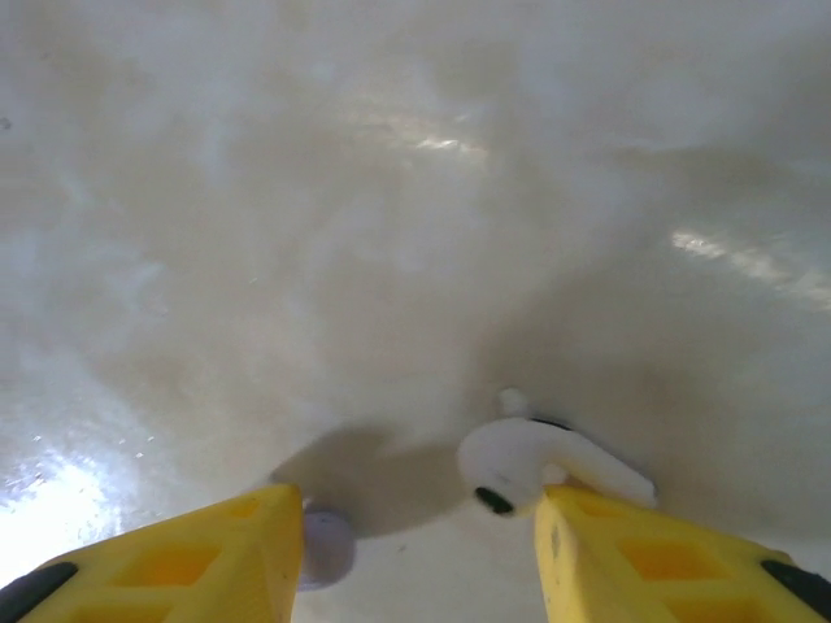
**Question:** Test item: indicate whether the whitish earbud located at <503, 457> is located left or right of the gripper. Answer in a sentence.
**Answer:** Horizontally, the whitish earbud located at <503, 457> is offset from the gripper to the right.

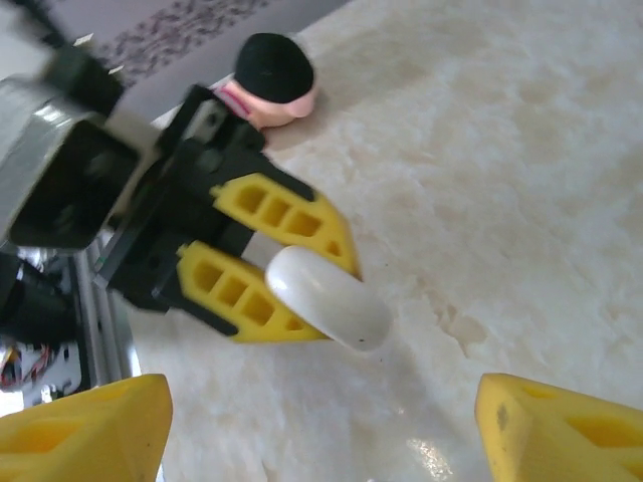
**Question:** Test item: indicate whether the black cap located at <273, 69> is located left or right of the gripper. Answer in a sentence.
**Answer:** Horizontally, the black cap located at <273, 69> is offset from the gripper to the left.

